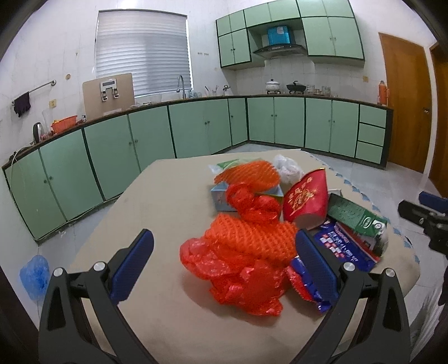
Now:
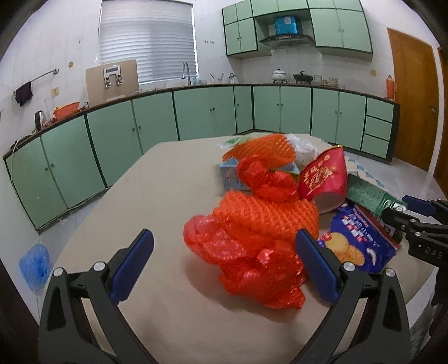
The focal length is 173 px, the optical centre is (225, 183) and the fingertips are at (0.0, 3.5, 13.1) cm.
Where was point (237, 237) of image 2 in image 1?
[224, 257]
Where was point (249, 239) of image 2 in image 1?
[234, 258]
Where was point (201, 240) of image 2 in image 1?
[194, 260]
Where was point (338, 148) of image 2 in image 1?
[321, 170]
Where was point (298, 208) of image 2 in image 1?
[279, 230]
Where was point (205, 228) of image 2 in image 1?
[197, 250]
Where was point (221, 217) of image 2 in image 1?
[211, 240]
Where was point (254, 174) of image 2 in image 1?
[239, 201]
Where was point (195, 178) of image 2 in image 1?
[190, 199]
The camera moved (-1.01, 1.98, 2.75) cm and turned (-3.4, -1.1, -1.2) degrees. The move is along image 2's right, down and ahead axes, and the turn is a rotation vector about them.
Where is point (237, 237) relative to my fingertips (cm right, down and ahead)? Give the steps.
Same point in image 1: (224, 257)
Lens distortion: too large to triangulate
Depth: about 13.9 cm
Right of the camera: about 1.0 cm
Down from the camera: about 4.5 cm
From the fingertips = (right, down, depth) - fingertips = (1.0, 4.5, 13.9) - (0.0, 3.5, 13.1) = (1.0, 1.0, 0.8) cm
Between the fingers? maybe
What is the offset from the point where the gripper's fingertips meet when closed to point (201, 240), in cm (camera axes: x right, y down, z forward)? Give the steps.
Same point in image 1: (194, 260)
Lens distortion: small
Without the rotation = (194, 260) rotated by (3.4, 1.1, 1.2) degrees = (197, 247)
Shift in y = 247 - 240 = 7 px, too small to triangulate
Depth: about 13.7 cm
Right of the camera: about -2.0 cm
Down from the camera: about 4.7 cm
From the fingertips = (right, down, depth) - fingertips = (-2.0, 4.7, 13.7) - (0.0, 3.5, 13.1) = (-2.0, 1.2, 0.6) cm
Between the fingers? maybe
